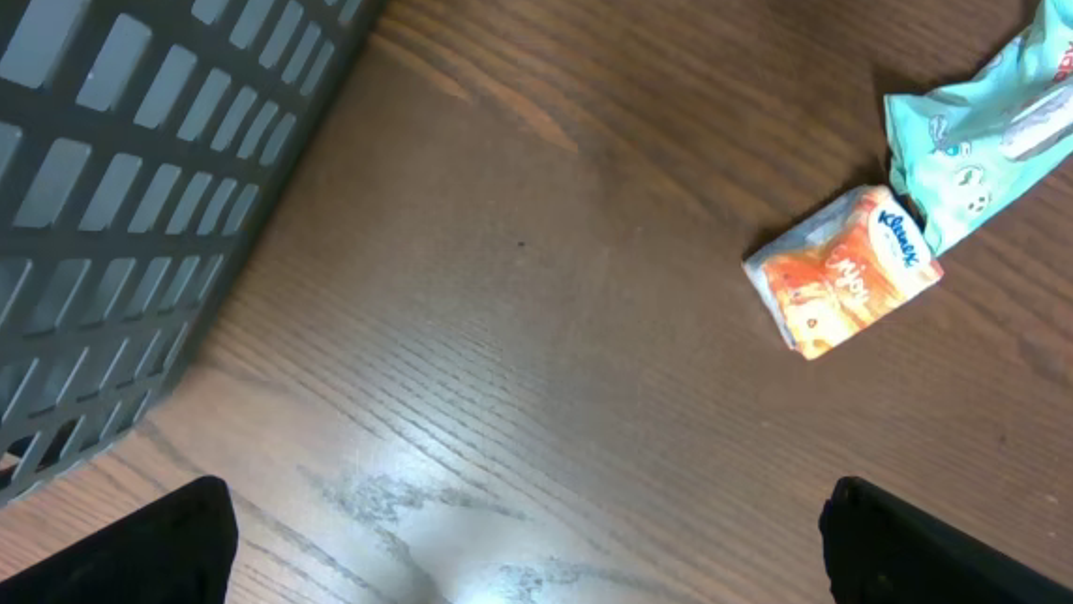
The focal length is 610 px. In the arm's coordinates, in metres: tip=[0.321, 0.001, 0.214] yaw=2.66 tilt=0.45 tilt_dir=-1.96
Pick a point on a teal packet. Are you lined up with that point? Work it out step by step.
Teal packet: at (982, 135)
Where the gripper would land: (539, 362)
Gap right in the picture ≈ 0.194 m
Gap up in the picture ≈ 0.107 m
Picture right, in the arm's axes = (cos(yaw), sin(yaw)) = (cos(2.66), sin(2.66)) = (-0.886, 0.463)
Picture up, in the arm's axes = (-sin(yaw), cos(yaw)) = (-0.463, -0.886)
Move = gap right × picture right + gap up × picture up = 0.194 × (-0.886, 0.463) + 0.107 × (-0.463, -0.886) = (-0.221, -0.005) m
New position = tip + move = (0.321, 0.001) + (-0.221, -0.005) = (0.100, -0.004) m
Length of the move = √((-0.221)² + (-0.005)²) = 0.221 m
Lined up (within 0.02 m)? 0.221 ≥ 0.02, so no
